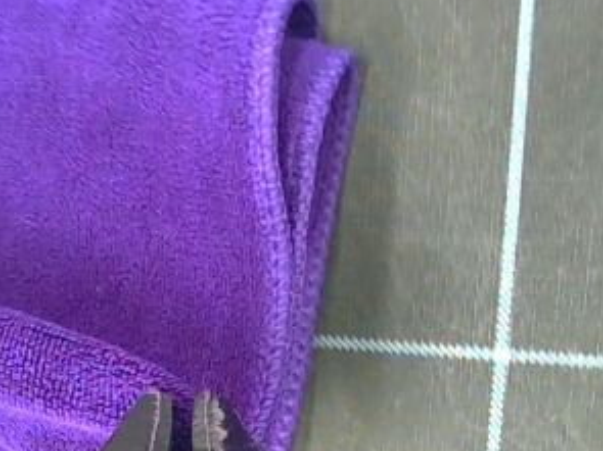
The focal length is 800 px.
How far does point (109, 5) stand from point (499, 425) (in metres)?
0.132

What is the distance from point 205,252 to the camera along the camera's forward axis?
175 millimetres

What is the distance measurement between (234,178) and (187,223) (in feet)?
0.049

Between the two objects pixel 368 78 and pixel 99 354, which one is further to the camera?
pixel 368 78

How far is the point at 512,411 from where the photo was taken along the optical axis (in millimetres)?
191

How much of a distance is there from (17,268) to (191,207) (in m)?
0.047

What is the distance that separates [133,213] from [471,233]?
0.078m

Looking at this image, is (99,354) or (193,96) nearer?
(99,354)

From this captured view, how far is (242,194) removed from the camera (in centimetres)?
17.2

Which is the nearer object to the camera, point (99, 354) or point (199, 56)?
point (99, 354)

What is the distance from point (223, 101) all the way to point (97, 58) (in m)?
0.034

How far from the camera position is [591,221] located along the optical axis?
0.186 m

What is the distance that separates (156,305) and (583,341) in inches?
3.80

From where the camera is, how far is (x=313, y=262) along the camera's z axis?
0.617 ft

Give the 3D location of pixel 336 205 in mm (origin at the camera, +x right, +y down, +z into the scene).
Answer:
(8, -4, 193)

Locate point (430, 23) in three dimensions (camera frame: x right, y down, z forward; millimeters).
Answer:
(28, -45, 193)

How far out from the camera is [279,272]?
17.2cm

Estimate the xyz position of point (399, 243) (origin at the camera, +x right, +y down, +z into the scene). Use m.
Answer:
(0.023, 0.005, 0.196)

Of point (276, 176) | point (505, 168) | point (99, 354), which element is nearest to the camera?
point (99, 354)

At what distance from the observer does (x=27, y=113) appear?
187 mm

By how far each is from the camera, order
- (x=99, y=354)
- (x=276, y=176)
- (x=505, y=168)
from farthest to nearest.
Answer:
(x=505, y=168)
(x=276, y=176)
(x=99, y=354)

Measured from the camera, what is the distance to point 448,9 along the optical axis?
192 mm

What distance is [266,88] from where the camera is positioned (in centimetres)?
16.8
